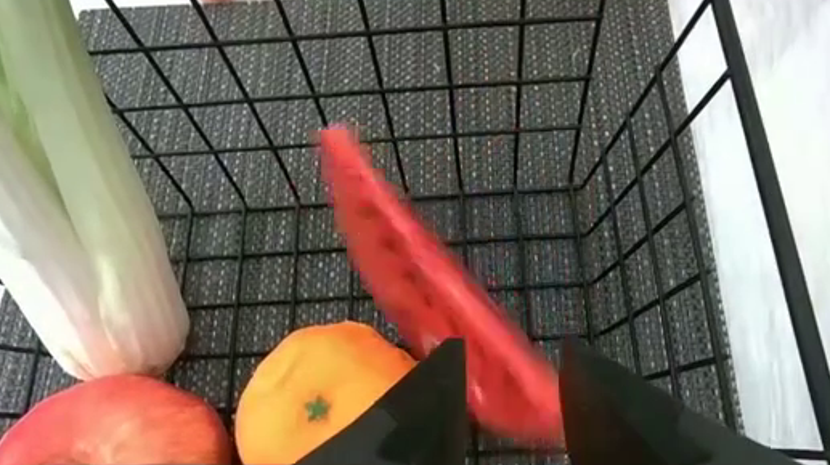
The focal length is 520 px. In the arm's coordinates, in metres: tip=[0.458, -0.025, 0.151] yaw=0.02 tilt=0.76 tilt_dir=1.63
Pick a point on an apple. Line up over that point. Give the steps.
Apple: pixel (121, 422)
Spot straight below the gripper: (501, 432)
Error right in the image ~ -0.135 m
Error up in the image ~ -0.002 m
Image right, in the arm's axes = (cos(yaw), sin(yaw)) = (cos(0.02), sin(0.02)) = (1.000, 0.020)
Image up, in the arm's axes = (-sin(yaw), cos(yaw)) = (-0.020, 1.000)
Move = error right * image right + error up * image up = -0.135 * (1.000, 0.020) + (-0.002) * (-0.020, 1.000) = (-0.135, -0.005) m
Goal = tip + move = (0.458, -0.025) + (-0.135, -0.005) = (0.323, -0.030) m
Length of the move = sqrt((-0.135)**2 + (-0.005)**2) = 0.135 m
Lined up before the move (within 0.02 m)? 0.135 >= 0.02, so no
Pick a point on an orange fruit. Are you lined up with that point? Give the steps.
Orange fruit: pixel (331, 367)
Spot straight below the gripper: (501, 432)
Error right in the image ~ -0.063 m
Error up in the image ~ 0.017 m
Image right, in the arm's axes = (cos(yaw), sin(yaw)) = (cos(0.02), sin(0.02)) = (1.000, 0.020)
Image up, in the arm's axes = (-sin(yaw), cos(yaw)) = (-0.020, 1.000)
Move = error right * image right + error up * image up = -0.063 * (1.000, 0.020) + 0.017 * (-0.020, 1.000) = (-0.063, 0.016) m
Goal = tip + move = (0.458, -0.025) + (-0.063, 0.016) = (0.395, -0.009) m
Length of the move = sqrt((-0.063)**2 + 0.016**2) = 0.065 m
Lined up (within 0.02 m)? 0.065 >= 0.02, so no
